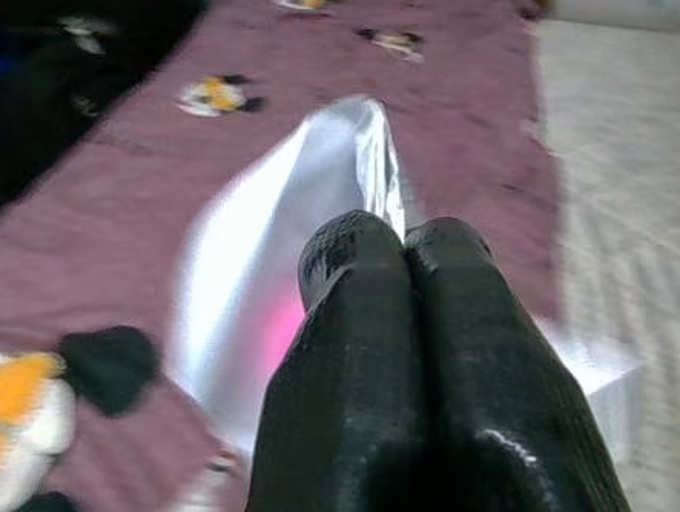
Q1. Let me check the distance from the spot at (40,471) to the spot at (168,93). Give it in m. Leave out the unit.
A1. 0.601

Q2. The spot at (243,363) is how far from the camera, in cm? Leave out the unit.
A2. 12.6

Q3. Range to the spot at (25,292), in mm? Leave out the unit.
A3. 591

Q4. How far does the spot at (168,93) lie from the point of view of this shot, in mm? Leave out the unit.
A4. 907

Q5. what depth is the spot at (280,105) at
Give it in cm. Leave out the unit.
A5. 87.8

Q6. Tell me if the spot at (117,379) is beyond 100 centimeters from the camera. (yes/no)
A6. No.

